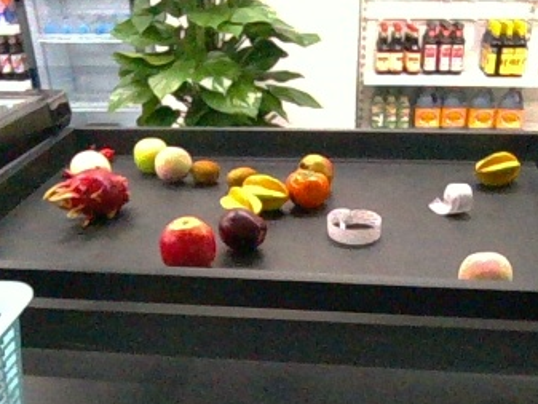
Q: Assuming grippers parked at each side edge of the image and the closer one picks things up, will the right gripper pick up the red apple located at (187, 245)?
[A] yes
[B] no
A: B
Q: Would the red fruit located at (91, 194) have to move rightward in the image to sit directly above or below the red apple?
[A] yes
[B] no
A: A
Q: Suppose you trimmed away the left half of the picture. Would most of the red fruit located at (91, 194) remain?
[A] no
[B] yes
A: A
